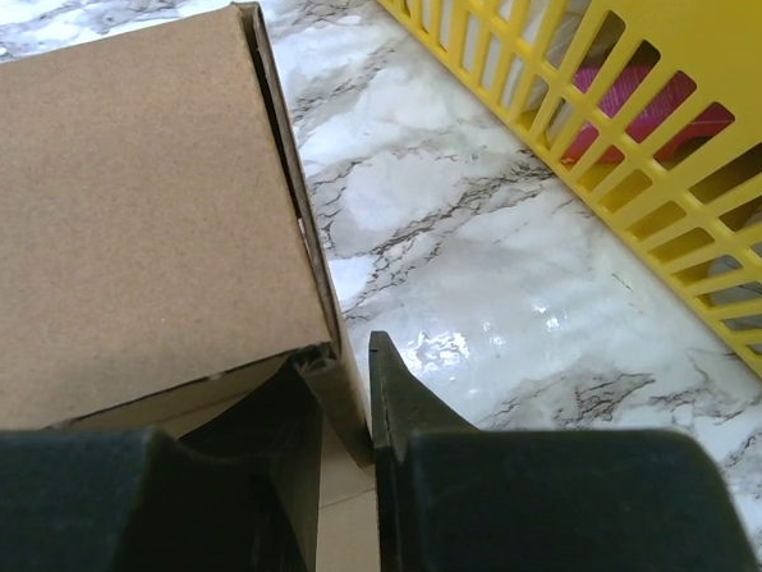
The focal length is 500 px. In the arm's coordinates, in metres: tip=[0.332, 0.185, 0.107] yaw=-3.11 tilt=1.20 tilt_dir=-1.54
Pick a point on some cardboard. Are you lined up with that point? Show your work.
Cardboard: at (141, 257)
Where the gripper would land if lowered straight down: (349, 346)
Offset right in the picture: about -0.036 m
Offset up in the picture: about 0.005 m
Picture right, in the arm's axes = (cos(yaw), sin(yaw)) = (cos(-3.11), sin(-3.11)) = (-1.000, -0.032)
Picture up, in the arm's axes = (-sin(yaw), cos(yaw)) = (0.032, -1.000)
Move = offset right * picture right + offset up * picture up = -0.036 * (-1.000, -0.032) + 0.005 * (0.032, -1.000) = (0.036, -0.004) m
New position = tip + move = (0.332, 0.185) + (0.036, -0.004) = (0.368, 0.181) m
Distance to move = sqrt(0.036^2 + (-0.004)^2) = 0.036 m
Lined up (within 0.02 m)? 0.036 >= 0.02, so no
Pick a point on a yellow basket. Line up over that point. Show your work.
Yellow basket: at (694, 210)
Where the gripper would land if lowered straight down: (349, 346)
Offset right in the picture: about 0.130 m
Offset up in the picture: about 0.055 m
Picture right, in the arm's axes = (cos(yaw), sin(yaw)) = (cos(-3.11), sin(-3.11)) = (-1.000, -0.032)
Picture up, in the arm's axes = (-sin(yaw), cos(yaw)) = (0.032, -1.000)
Move = offset right * picture right + offset up * picture up = 0.130 * (-1.000, -0.032) + 0.055 * (0.032, -1.000) = (-0.128, -0.059) m
New position = tip + move = (0.332, 0.185) + (-0.128, -0.059) = (0.204, 0.126) m
Distance to move = sqrt((-0.128)^2 + (-0.059)^2) = 0.141 m
Already lined up (within 0.02 m)? 0.141 >= 0.02, so no
